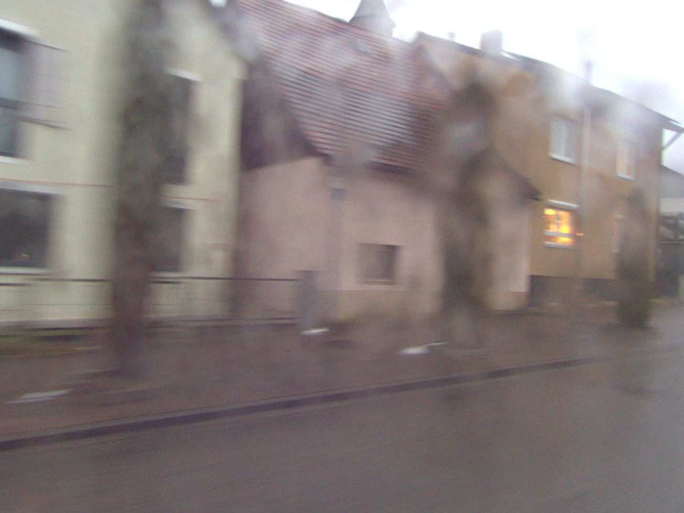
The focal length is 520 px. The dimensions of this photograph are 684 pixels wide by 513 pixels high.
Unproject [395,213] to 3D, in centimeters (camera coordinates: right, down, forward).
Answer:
(122, -96, 1203)

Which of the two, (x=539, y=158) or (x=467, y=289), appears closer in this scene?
(x=467, y=289)

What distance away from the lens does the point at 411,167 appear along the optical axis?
40.1ft

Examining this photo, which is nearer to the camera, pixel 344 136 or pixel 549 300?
pixel 344 136

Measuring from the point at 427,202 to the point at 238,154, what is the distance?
5046mm

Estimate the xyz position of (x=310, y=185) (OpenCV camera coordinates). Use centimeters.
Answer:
(-65, -140, 1053)

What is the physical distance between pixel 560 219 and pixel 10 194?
1502 cm

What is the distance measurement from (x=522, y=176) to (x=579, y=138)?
305 centimetres

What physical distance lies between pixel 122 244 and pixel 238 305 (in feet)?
23.3

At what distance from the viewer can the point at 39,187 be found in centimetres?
872

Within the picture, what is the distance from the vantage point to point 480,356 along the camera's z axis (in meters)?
7.81

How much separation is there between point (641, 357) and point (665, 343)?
635 millimetres

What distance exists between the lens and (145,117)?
505cm

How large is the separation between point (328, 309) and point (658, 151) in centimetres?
1613

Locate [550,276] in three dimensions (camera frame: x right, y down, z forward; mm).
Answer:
(6207, 577, 16098)

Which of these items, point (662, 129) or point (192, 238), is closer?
point (192, 238)

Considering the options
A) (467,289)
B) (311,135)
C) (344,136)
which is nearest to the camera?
(467,289)

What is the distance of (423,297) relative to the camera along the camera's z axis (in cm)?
1263

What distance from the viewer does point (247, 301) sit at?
33.7ft

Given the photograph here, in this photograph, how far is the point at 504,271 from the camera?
573 inches

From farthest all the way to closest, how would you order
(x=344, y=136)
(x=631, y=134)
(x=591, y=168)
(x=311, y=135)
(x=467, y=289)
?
(x=631, y=134)
(x=591, y=168)
(x=311, y=135)
(x=344, y=136)
(x=467, y=289)

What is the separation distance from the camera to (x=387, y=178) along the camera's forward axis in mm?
11755

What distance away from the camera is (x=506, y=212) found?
14.6 meters
